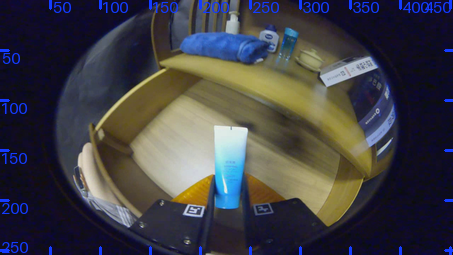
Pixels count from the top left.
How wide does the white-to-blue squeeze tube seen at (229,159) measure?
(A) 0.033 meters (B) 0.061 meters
A
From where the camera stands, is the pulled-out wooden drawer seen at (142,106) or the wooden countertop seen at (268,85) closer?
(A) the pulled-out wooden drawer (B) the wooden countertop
B
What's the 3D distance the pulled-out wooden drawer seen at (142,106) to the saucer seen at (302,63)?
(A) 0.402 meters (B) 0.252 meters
A
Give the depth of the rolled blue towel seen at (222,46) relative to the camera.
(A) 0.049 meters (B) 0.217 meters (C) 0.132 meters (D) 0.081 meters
C
